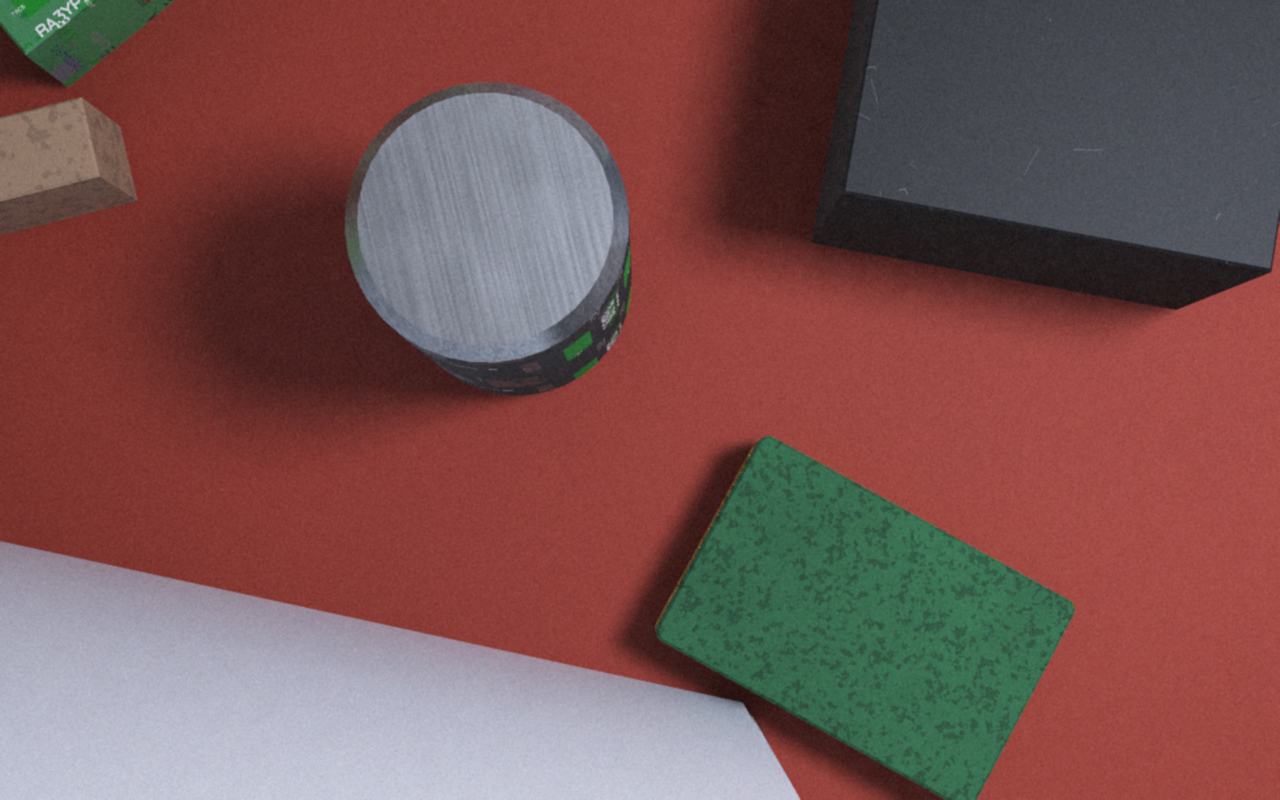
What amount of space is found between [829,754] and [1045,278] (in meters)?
0.168

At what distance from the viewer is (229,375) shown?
49.9 cm

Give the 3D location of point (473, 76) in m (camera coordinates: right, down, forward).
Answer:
(-0.056, -0.108, 0.507)

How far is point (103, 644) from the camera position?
1.067 ft

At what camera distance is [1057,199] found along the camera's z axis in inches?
16.73

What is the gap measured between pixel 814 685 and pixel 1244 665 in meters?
0.144

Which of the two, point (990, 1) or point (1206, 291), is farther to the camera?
point (1206, 291)

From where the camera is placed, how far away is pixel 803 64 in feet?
1.663

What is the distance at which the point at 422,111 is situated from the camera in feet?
1.291

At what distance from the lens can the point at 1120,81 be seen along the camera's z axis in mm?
428

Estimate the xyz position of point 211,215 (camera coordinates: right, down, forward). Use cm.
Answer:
(-14.2, -6.1, 50.3)

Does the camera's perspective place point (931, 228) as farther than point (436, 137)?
Yes

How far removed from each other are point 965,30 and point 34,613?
288 millimetres

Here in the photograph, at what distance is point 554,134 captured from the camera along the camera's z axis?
39.3cm

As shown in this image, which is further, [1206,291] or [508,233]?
[1206,291]

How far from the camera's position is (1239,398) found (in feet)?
1.633

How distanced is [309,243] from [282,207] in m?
0.015
